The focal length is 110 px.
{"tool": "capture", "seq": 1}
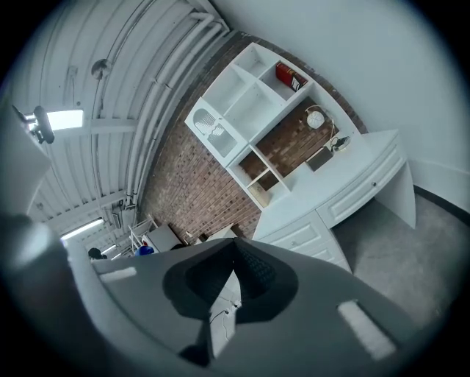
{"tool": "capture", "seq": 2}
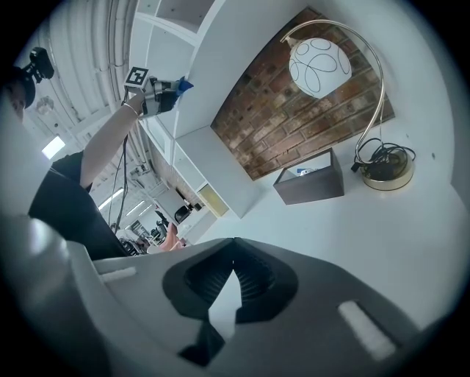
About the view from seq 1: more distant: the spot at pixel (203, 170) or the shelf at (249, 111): The spot at pixel (203, 170)
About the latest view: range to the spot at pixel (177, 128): 16.0 in
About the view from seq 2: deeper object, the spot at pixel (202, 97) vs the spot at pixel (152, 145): The spot at pixel (152, 145)
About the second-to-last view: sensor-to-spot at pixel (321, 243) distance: 19.2 in
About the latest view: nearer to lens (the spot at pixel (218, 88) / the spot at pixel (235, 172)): The spot at pixel (218, 88)
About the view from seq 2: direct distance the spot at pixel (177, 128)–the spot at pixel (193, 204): 86.7 in
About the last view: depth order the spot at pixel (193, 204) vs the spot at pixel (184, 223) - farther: The spot at pixel (193, 204)
